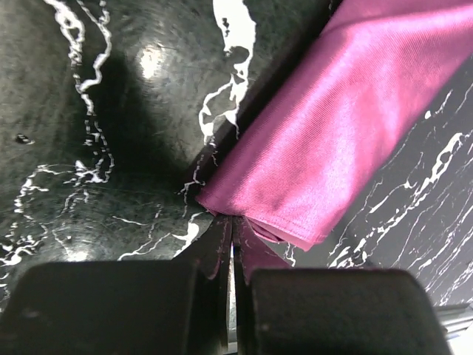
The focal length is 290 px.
am I lined up on the cloth at (380, 61) to within 3.8 cm
A: Yes B: No
B: No
how much further forward from the fingertips to the cloth at (380, 61)
A: 10 cm B: 18 cm C: 5 cm D: 3 cm
C: 5 cm
